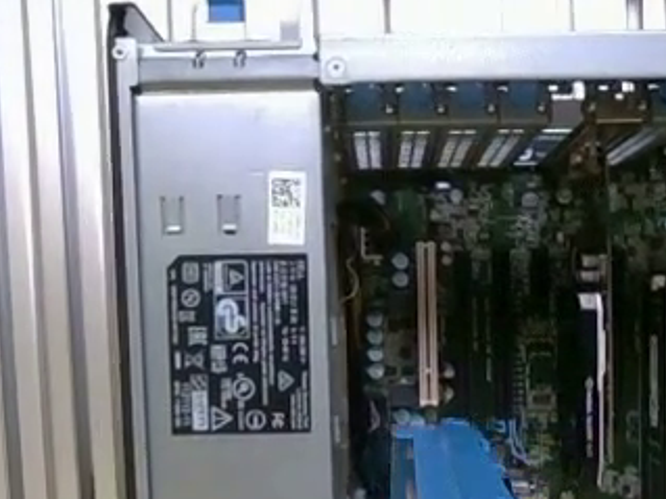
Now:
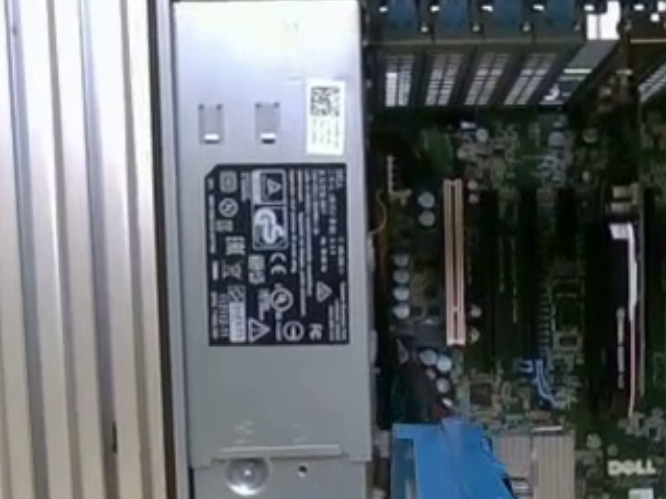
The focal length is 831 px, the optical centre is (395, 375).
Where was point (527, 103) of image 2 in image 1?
[500, 165]
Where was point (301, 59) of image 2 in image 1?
[262, 151]
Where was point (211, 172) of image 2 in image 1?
[174, 263]
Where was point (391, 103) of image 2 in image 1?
[364, 166]
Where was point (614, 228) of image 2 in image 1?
[583, 298]
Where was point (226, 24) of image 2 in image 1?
[187, 116]
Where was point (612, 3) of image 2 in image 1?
[577, 84]
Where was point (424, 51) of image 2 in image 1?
[390, 128]
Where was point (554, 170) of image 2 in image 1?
[528, 230]
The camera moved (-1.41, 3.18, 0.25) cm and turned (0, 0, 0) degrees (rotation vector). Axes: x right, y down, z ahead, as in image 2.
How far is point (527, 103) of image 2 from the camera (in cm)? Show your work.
Match in image 1: (500, 165)
Lens distortion: small
Corrected for the turn = (500, 165) rotated by (0, 0, 0) degrees = (500, 165)
Disparity in y = 165 - 103 = 62 px
Pixels from centre = 165 - 375 = -210 px
Depth = (focal length * move down - pixels from centre * move ahead) / disparity = (831 * 3.18 - (-210) * 0.25) / 62 = (2642.58 - (-52.5)) / 62 = 2695.08 / 62 = 43.5 cm
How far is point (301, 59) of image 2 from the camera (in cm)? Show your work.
Match in image 1: (262, 151)
Lens distortion: small
Corrected for the turn = (262, 151) rotated by (0, 0, 0) degrees = (262, 151)
Disparity in y = 151 - 59 = 92 px
Pixels from centre = 151 - 375 = -224 px
Depth = (focal length * move down - pixels from centre * move ahead) / disparity = (831 * 3.18 - (-224) * 0.25) / 92 = (2642.58 - (-56)) / 92 = 2698.58 / 92 = 29.3 cm
